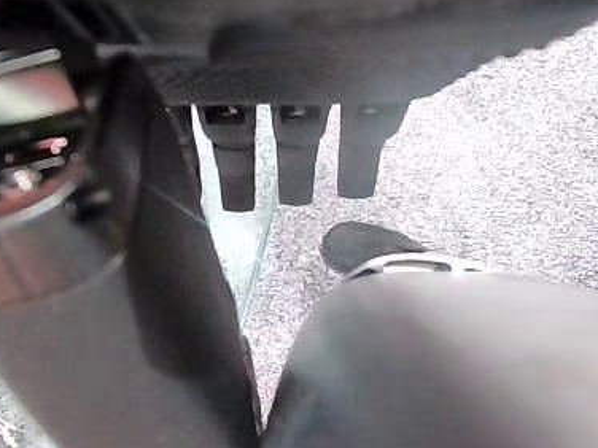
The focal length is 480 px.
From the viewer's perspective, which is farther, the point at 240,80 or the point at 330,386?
the point at 330,386

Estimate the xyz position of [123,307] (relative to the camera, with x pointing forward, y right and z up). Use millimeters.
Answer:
(61, -23, -11)

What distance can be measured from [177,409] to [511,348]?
5.8 cm

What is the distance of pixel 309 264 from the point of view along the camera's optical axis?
62.7 centimetres

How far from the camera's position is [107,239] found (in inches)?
2.22

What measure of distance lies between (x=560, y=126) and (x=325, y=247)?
309 millimetres

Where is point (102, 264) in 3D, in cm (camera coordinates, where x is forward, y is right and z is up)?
(5.7, -2.4, -0.5)

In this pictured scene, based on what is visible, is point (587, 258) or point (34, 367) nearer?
point (34, 367)

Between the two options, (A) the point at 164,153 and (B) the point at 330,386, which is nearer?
(A) the point at 164,153

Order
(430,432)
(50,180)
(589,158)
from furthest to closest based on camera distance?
(589,158), (430,432), (50,180)

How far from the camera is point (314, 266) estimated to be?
62.6 centimetres

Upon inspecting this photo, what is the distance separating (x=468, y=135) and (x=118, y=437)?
1.959 ft

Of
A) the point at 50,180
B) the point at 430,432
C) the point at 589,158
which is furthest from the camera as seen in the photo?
the point at 589,158

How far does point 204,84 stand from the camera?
70mm

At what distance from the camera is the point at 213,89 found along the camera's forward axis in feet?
0.236

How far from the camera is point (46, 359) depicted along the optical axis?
62 mm

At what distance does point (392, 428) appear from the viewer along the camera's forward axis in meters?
0.085

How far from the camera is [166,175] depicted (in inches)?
2.55

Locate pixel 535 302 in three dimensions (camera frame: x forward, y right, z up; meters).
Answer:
(0.092, 0.042, -0.014)

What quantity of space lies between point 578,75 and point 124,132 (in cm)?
66.1

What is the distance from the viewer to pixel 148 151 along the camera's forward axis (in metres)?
0.061

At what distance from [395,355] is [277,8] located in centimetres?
6.4

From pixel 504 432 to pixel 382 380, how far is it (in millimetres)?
21
